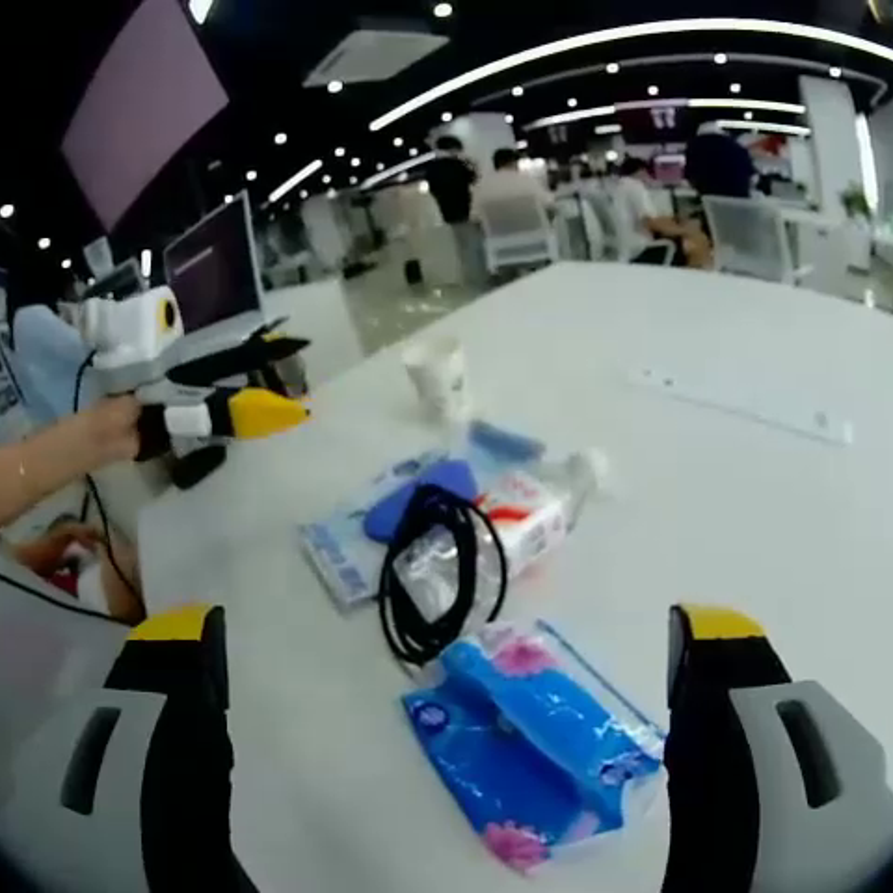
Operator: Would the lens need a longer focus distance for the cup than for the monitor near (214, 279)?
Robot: no
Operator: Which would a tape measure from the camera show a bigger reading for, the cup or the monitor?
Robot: the monitor
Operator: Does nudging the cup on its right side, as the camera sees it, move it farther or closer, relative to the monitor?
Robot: closer
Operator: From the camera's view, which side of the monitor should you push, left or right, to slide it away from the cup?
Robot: right
